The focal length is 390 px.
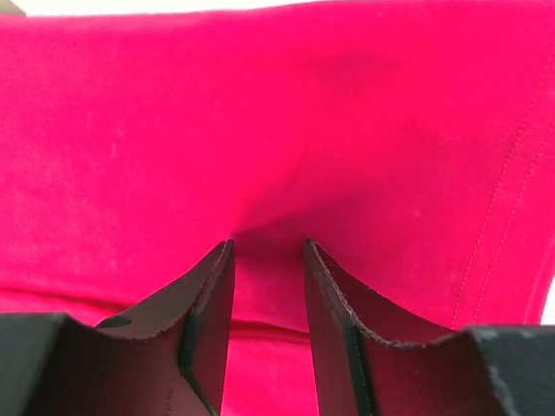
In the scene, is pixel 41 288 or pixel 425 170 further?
pixel 41 288

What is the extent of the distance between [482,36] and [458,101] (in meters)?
0.020

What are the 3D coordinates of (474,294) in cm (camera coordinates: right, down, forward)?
(7.1, 3.1, 14.1)

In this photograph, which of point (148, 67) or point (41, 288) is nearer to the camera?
point (148, 67)

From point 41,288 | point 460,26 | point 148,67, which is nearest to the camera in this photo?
point 460,26

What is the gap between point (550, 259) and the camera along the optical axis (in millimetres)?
134

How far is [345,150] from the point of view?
0.435 feet

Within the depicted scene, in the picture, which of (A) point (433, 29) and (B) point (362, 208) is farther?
(B) point (362, 208)

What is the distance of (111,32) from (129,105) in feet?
0.083

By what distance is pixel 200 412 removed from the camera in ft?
0.274

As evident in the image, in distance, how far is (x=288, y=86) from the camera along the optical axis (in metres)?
0.130

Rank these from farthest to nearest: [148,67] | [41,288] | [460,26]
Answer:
[41,288]
[148,67]
[460,26]

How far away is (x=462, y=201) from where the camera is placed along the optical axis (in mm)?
132

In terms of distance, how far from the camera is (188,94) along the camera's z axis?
5.42 inches

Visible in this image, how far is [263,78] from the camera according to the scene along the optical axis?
0.429 feet

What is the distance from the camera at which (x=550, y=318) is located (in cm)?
14.4

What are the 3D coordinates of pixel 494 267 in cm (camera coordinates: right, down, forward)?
(7.6, 2.1, 13.7)

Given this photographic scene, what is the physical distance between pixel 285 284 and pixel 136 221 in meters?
0.066

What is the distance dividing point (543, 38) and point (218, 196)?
0.115 meters

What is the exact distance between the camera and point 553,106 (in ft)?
0.389

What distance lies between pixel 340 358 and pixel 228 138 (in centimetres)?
9.1

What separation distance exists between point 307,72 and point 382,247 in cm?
6.7

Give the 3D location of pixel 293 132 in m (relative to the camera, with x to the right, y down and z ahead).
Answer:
(0.006, -0.026, 0.134)
